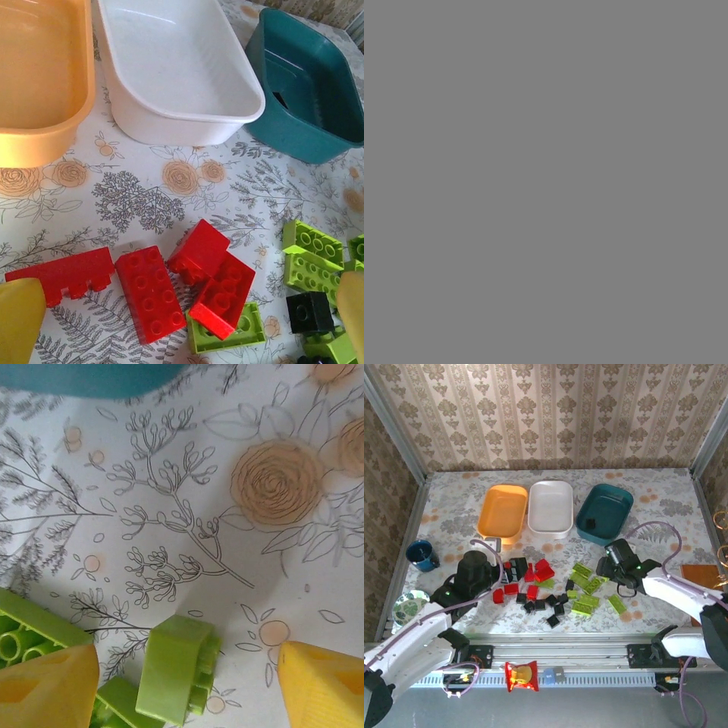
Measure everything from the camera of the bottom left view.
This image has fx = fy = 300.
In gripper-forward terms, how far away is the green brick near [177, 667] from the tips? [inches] 0.3 in more.
